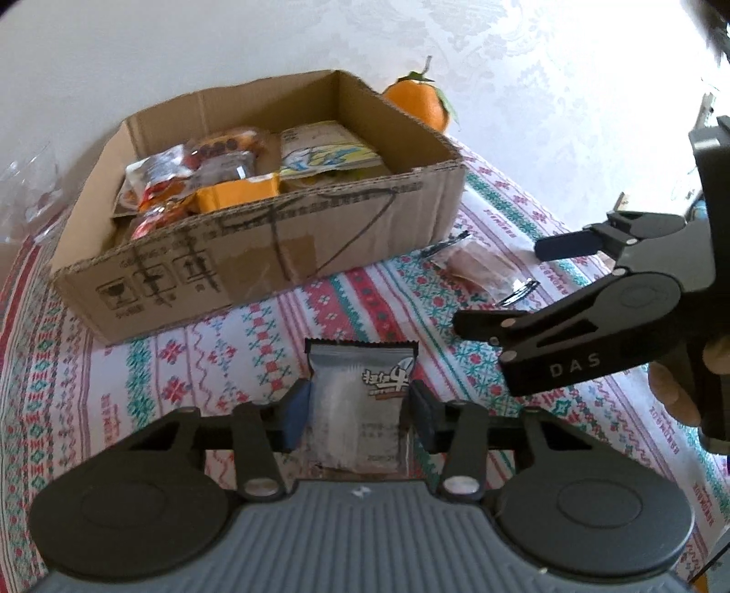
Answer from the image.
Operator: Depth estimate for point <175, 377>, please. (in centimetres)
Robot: 16.6 centimetres
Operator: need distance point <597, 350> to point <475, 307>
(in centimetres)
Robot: 10.5 centimetres
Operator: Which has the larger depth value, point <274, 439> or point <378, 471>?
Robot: Point <378, 471>
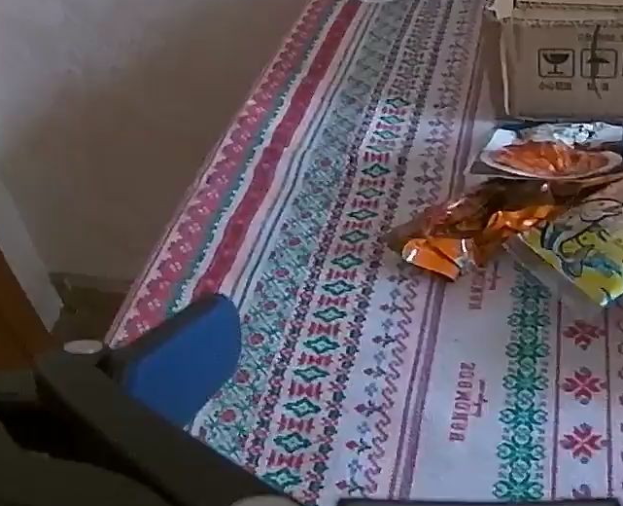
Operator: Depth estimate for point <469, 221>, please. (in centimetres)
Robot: 34.1 centimetres
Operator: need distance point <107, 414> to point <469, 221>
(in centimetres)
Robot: 27.5 centimetres
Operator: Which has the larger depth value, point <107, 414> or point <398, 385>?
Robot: Point <398, 385>
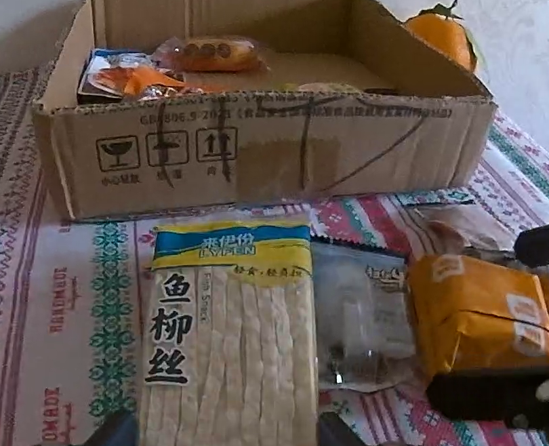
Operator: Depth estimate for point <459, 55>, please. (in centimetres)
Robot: 42.3 centimetres
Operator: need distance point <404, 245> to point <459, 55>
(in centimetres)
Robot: 25.1 centimetres
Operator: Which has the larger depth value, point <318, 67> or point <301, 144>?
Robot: Point <318, 67>
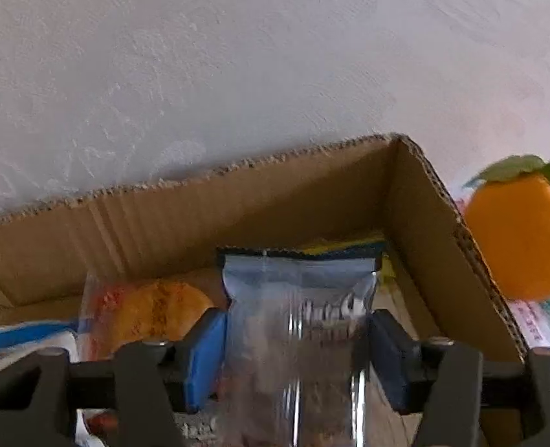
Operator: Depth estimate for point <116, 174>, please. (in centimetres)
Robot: 22.3 centimetres
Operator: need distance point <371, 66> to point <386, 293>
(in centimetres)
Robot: 11.6 centimetres
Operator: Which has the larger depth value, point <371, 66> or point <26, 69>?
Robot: Point <371, 66>
